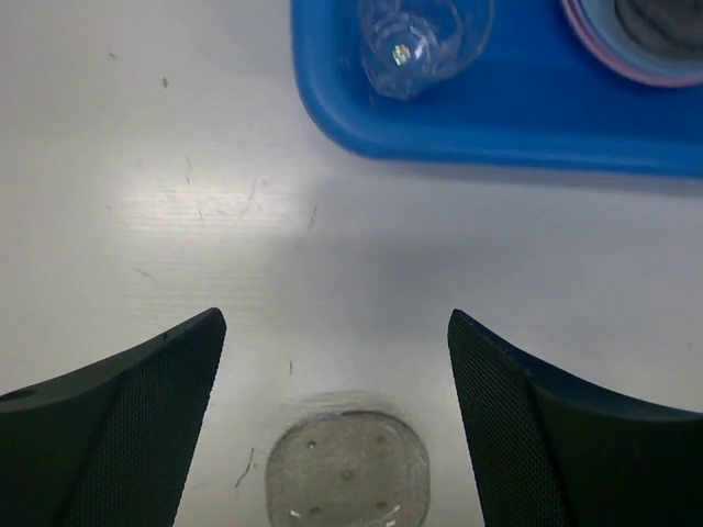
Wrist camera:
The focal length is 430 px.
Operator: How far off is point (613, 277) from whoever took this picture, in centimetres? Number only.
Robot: 38.6
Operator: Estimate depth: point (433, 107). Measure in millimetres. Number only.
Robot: 350
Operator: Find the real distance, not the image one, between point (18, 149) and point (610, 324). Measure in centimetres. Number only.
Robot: 52.0
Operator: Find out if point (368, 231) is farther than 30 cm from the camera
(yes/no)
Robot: Yes
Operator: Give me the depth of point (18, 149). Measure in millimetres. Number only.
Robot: 332
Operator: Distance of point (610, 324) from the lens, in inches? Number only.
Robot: 15.4
